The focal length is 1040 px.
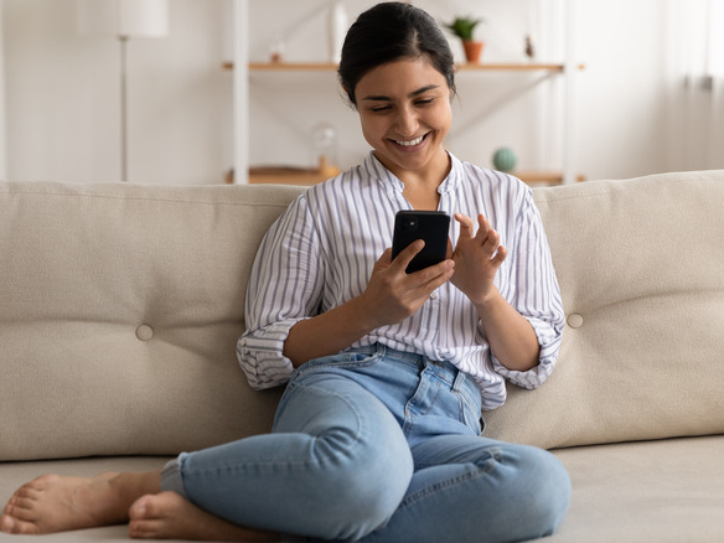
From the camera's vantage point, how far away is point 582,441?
1651 mm

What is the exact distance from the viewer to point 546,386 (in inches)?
64.4

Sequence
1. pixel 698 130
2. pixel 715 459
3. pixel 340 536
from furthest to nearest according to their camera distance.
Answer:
1. pixel 698 130
2. pixel 715 459
3. pixel 340 536

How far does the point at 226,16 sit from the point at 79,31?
2.24 ft

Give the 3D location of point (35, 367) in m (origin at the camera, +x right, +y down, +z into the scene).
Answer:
(-0.49, 0.14, 1.57)

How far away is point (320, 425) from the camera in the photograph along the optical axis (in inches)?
50.8

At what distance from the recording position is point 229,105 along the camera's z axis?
4685 millimetres

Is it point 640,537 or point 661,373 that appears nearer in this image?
point 640,537

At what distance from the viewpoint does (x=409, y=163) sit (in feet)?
5.35

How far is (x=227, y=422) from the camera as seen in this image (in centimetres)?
159

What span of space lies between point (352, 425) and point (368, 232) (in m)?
0.41

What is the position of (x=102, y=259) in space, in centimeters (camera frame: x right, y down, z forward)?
(-40, -2, 162)

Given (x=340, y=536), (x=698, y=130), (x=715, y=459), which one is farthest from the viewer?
(x=698, y=130)

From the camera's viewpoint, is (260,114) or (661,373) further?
(260,114)

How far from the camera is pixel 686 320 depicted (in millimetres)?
1680

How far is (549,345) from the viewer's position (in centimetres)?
157

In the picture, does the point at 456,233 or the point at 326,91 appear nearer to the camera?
the point at 456,233

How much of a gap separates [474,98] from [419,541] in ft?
12.1

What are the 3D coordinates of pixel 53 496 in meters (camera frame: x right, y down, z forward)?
(-0.39, 0.29, 1.32)

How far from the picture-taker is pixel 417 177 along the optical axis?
1.67 m

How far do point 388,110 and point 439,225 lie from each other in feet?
0.90

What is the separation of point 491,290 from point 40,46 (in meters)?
3.64

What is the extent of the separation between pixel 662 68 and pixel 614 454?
11.4 ft
